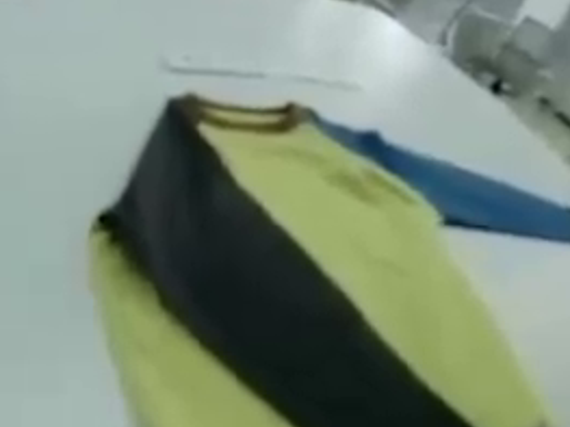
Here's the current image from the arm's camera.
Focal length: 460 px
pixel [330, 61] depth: 743 mm.
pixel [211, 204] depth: 367 mm.
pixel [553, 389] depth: 317 mm.
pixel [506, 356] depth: 325 mm.
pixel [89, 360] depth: 236 mm.
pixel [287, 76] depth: 637 mm.
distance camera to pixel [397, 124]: 623 mm.
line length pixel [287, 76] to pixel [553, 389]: 516 mm.
